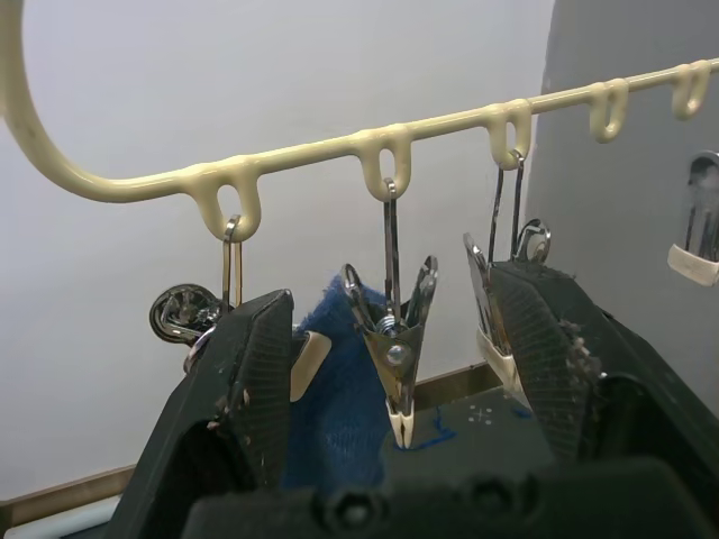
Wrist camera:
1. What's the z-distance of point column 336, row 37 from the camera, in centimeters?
Around 59.7 cm
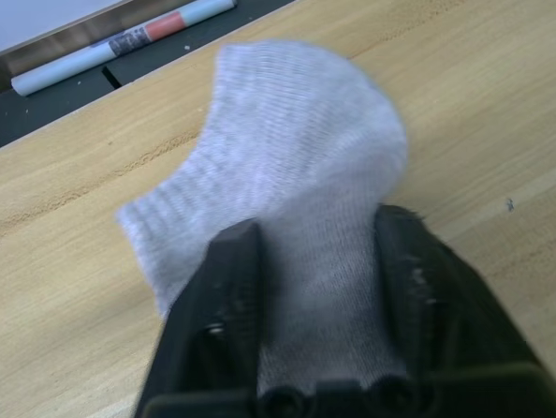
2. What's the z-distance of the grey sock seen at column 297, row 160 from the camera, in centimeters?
Around 10.9 cm
